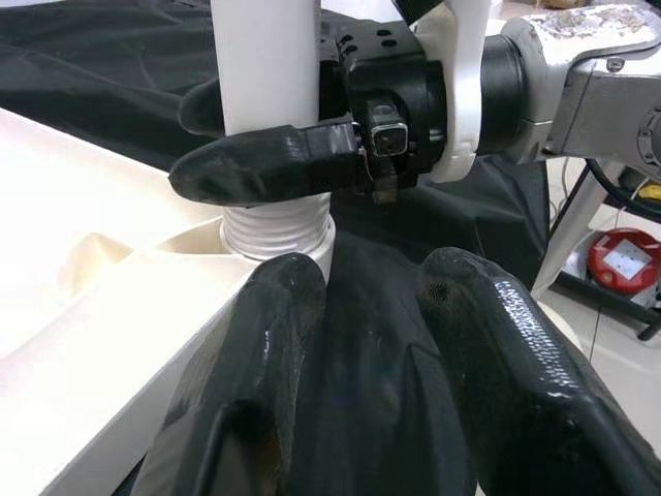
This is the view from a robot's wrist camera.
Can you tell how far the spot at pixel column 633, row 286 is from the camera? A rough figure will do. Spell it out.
Ninety-two centimetres
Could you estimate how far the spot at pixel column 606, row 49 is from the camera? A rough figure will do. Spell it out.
Fourteen centimetres
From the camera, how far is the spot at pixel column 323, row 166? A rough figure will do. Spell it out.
Fourteen centimetres
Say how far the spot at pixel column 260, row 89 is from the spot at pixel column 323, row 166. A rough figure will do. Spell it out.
Four centimetres
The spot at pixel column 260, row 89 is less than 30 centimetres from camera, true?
Yep
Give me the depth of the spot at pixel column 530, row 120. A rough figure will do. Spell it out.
Fifteen centimetres
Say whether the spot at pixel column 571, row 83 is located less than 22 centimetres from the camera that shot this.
Yep
